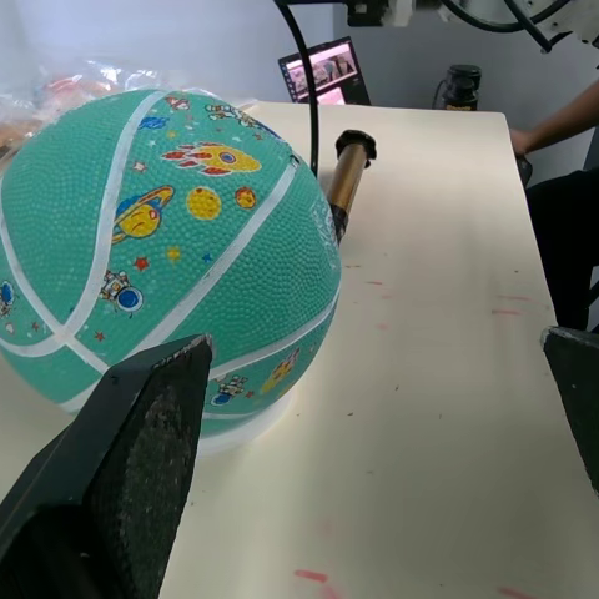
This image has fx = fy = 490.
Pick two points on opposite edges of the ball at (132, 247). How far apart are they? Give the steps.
Physical size ≈ 14.6 cm
Edges: (2, 176), (318, 350)
Size in the image = √((318 - 2)² + (350 - 176)²) = 361 px
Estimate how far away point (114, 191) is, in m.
0.172
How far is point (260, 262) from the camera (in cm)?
18.7
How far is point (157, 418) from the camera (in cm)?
7.2
